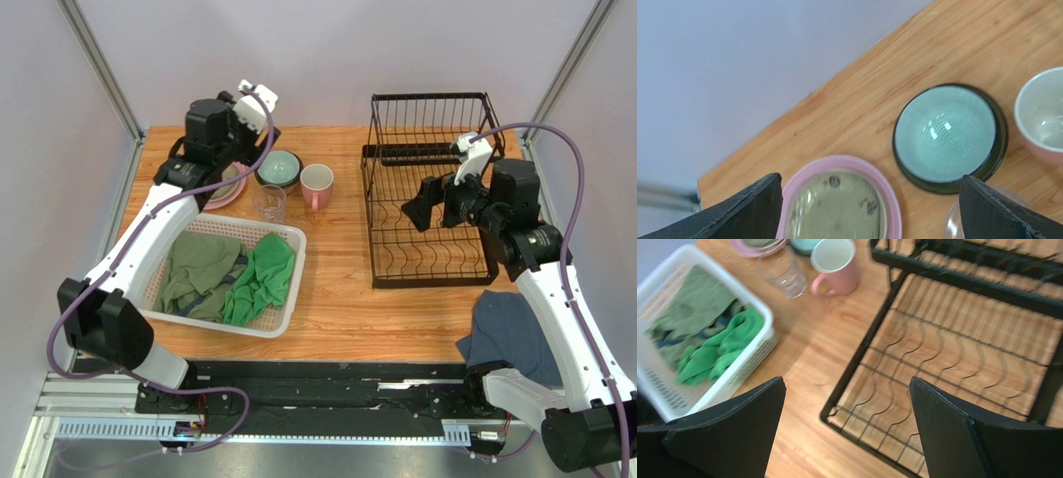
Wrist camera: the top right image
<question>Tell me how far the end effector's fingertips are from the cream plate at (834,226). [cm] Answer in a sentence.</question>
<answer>From the end effector fingertips to the cream plate at (834,226) it is 34.7 cm.</answer>
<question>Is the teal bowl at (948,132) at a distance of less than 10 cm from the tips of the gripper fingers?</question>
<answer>no</answer>
